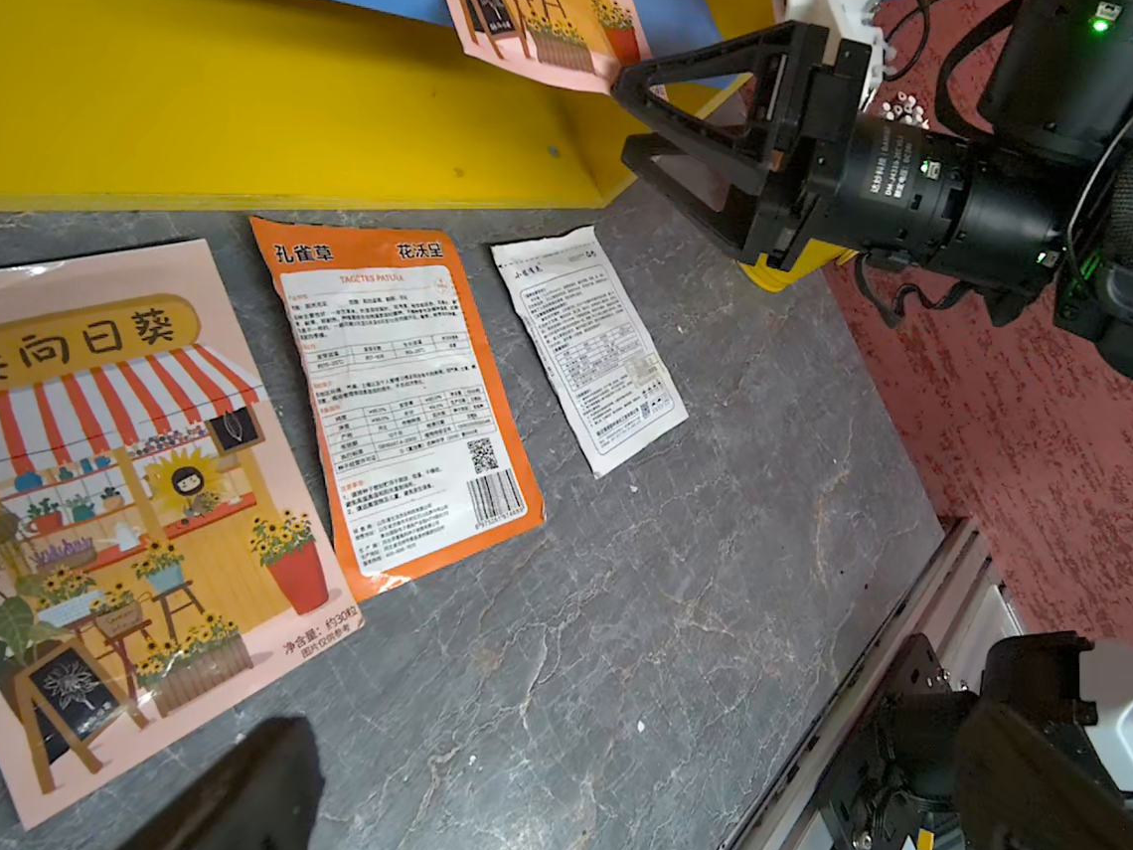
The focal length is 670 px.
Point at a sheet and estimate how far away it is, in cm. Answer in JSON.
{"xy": [135, 578], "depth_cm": 24.2}
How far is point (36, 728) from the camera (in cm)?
21.2
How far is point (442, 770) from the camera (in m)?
0.29
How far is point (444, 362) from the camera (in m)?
0.36
